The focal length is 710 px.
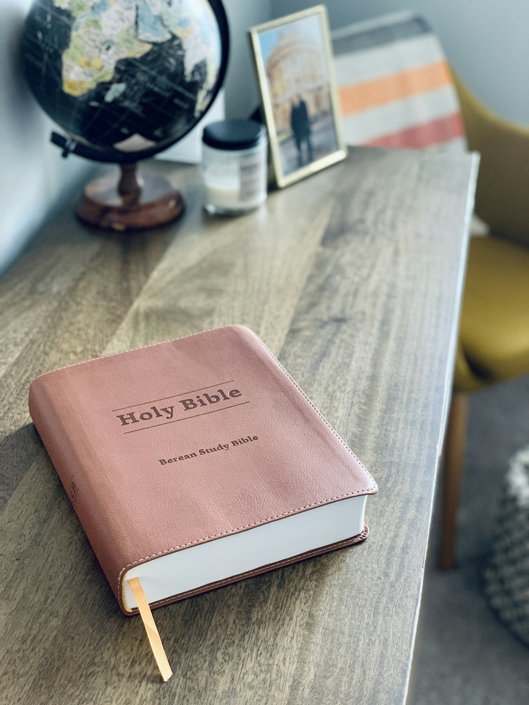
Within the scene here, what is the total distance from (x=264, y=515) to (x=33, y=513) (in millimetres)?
191

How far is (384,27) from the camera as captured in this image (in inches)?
59.2

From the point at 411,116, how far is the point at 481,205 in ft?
0.82

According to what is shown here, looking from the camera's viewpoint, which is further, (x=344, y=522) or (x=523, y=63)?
(x=523, y=63)

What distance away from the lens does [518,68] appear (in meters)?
1.76

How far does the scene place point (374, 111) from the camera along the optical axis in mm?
1538

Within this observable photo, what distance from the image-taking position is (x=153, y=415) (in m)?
0.56

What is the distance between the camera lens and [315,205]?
997 millimetres

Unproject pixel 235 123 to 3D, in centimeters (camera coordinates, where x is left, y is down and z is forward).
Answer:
(4, -30, 94)

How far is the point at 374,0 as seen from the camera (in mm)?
1711

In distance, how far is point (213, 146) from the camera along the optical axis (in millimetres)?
904

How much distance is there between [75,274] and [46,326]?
0.35 feet

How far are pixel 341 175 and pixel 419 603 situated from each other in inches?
28.8

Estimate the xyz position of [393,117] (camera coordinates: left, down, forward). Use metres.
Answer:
(-0.28, -0.51, 1.55)

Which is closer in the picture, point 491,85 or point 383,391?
point 383,391

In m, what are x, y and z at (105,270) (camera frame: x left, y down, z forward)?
(0.19, -0.10, 0.85)

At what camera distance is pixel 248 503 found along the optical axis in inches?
19.1

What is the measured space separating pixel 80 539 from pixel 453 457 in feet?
3.15

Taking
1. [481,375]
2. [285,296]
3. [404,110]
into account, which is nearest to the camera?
[285,296]

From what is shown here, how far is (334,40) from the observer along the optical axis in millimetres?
1481

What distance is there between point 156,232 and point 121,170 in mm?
92

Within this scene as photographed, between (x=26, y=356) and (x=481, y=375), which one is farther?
(x=481, y=375)

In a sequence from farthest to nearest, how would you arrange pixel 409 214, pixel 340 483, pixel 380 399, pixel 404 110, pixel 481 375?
pixel 404 110
pixel 481 375
pixel 409 214
pixel 380 399
pixel 340 483
